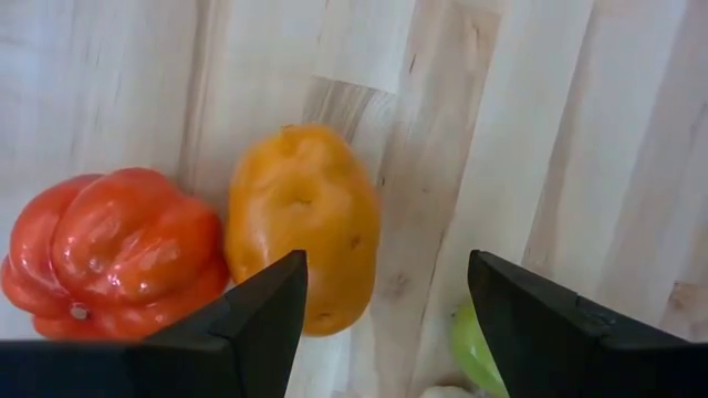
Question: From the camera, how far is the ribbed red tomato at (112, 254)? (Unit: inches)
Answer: 4.9

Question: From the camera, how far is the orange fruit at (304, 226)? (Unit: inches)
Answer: 5.2

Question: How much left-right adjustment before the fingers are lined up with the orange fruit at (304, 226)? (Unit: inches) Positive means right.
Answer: -1.2

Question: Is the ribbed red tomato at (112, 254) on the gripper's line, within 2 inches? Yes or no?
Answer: no

